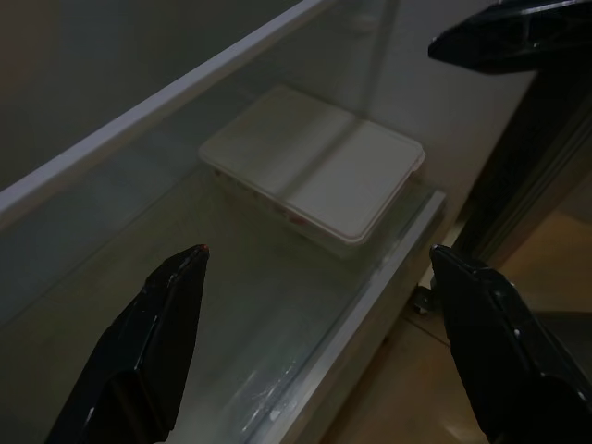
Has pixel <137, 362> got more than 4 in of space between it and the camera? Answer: no
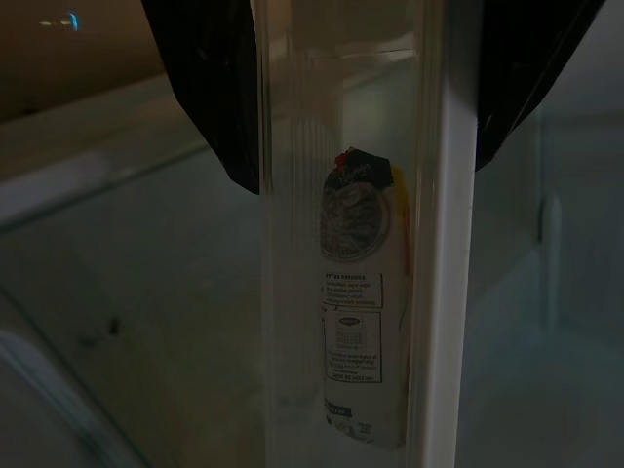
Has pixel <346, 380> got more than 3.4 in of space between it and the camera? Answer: yes
